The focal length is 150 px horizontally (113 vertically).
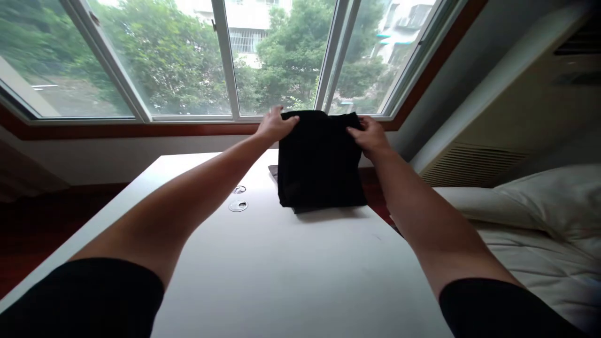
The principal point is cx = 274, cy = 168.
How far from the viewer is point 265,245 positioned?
1.277 ft

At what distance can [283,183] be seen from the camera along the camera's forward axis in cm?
33.0

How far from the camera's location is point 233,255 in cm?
38.1

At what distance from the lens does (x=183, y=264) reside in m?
0.385

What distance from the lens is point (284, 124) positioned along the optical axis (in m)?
0.301

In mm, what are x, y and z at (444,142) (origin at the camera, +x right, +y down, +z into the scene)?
(1509, -302, 1299)

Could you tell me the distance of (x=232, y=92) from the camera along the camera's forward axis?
107.7cm

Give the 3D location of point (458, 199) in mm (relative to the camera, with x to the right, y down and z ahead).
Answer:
(1336, 306, 1059)

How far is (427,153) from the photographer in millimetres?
1463

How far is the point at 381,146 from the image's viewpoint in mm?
306

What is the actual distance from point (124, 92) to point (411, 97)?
2.309 metres

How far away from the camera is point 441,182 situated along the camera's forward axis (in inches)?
57.48

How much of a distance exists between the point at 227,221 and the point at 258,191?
0.188 meters

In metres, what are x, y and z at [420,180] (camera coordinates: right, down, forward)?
(0.259, 0.030, 0.260)

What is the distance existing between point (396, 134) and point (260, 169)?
65.42 inches
